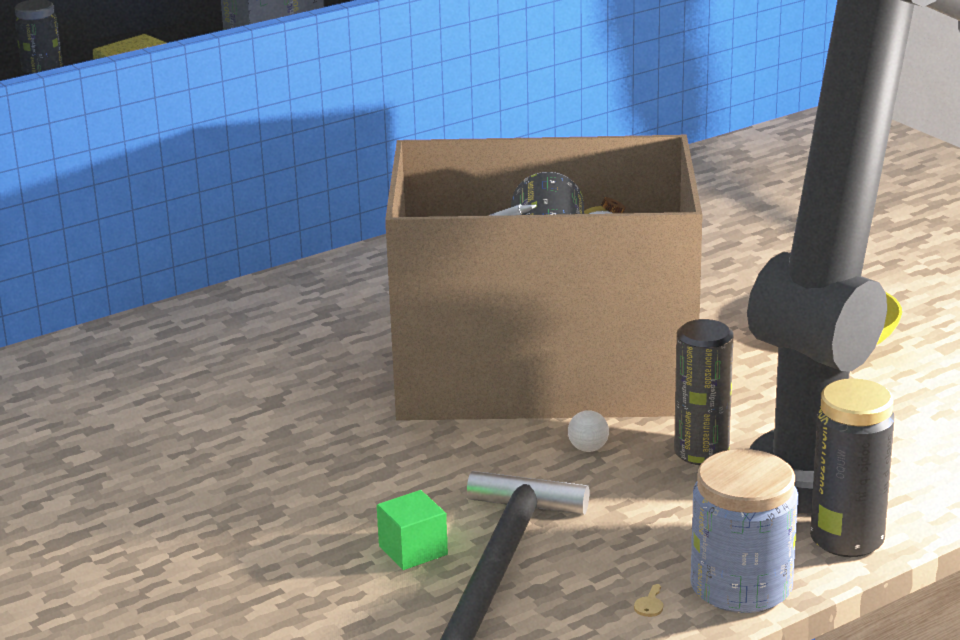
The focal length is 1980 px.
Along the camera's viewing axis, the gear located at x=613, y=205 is 2.03 m out.
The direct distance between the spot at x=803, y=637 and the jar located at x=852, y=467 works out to 0.15 m.
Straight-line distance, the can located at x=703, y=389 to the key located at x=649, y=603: 0.25 m.
